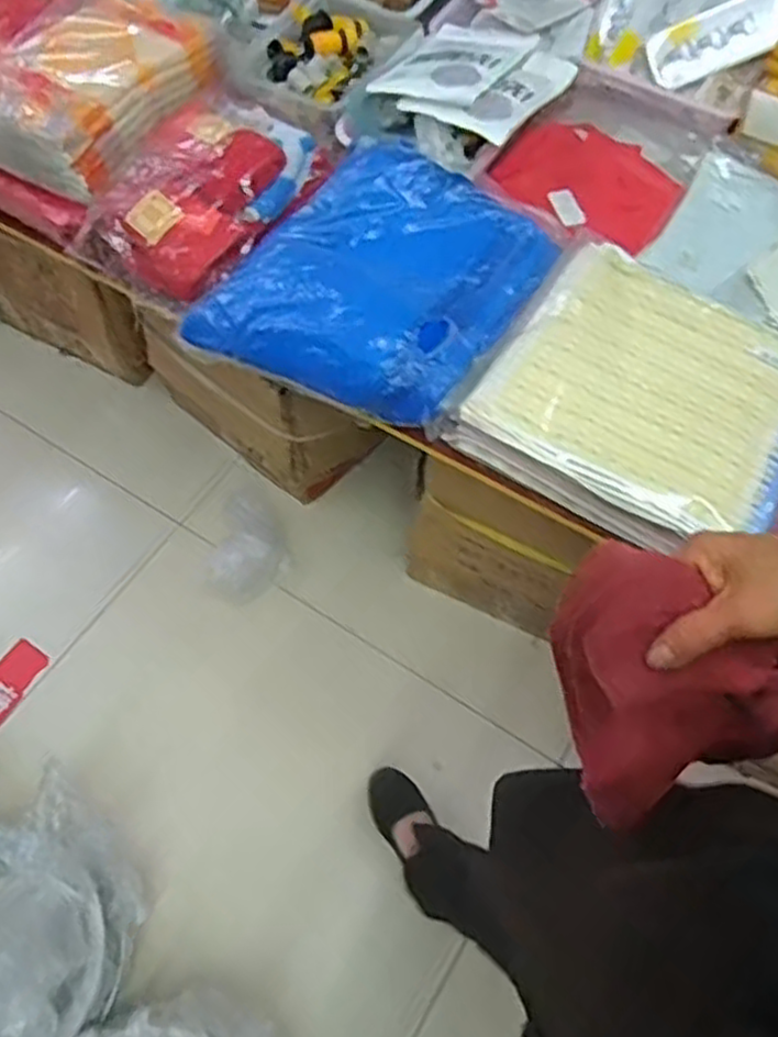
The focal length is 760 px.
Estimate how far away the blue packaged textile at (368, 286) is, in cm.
100.4
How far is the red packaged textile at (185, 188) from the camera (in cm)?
105.4
